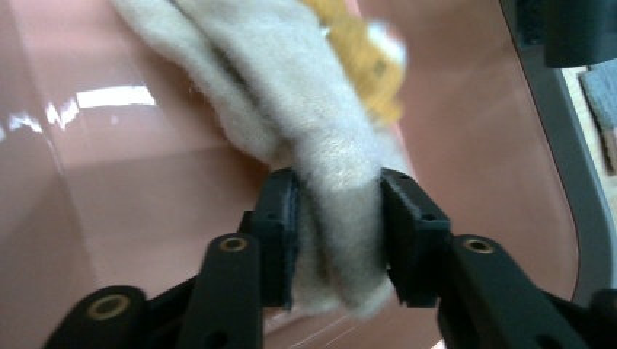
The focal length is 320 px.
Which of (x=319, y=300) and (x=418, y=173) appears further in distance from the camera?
(x=418, y=173)

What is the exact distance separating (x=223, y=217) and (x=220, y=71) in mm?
76

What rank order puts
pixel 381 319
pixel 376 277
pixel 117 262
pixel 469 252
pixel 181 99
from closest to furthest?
pixel 469 252 < pixel 376 277 < pixel 117 262 < pixel 181 99 < pixel 381 319

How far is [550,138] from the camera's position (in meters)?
0.134

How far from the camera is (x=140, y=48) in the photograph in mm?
147

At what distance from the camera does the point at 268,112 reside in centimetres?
9.6

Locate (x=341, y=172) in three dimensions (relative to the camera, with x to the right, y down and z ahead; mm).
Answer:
(9, -1, 88)

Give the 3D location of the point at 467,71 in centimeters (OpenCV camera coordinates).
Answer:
(7.9, -5.1, 15.6)

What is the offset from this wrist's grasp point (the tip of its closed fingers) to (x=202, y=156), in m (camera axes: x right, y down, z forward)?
(-0.061, -0.016, 0.038)

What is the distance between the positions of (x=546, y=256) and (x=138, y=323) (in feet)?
0.545

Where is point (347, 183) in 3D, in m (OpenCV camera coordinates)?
(0.011, 0.003, 0.088)

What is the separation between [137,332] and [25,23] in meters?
0.147

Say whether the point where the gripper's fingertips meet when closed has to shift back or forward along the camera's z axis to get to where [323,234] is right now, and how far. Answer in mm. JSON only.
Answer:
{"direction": "back", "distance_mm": 25}

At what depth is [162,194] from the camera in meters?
0.142

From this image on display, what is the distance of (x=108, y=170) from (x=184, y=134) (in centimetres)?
3.5

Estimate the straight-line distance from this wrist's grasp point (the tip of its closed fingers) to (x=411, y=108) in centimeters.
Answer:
10.4

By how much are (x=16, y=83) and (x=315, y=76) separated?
12.1cm

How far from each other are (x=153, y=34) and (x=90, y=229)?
0.272 ft

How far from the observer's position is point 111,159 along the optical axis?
135 mm

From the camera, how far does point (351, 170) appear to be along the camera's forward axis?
89 millimetres

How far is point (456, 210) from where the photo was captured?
18.1 cm

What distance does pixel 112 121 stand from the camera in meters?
0.137

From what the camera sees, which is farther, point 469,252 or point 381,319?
point 381,319

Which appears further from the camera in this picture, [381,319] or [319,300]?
[381,319]

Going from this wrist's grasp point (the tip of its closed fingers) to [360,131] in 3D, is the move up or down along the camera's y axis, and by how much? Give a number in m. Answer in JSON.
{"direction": "up", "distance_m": 0.020}

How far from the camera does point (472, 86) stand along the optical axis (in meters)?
0.156

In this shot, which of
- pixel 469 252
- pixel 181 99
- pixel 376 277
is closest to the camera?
pixel 469 252
